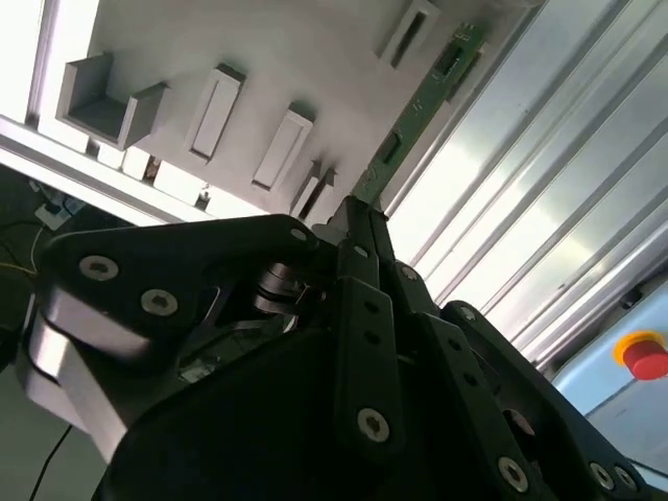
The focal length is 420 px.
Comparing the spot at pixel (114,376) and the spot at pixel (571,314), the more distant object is the spot at pixel (571,314).
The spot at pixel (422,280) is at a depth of 13.3 centimeters.
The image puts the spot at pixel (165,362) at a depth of 7.3 centimeters.
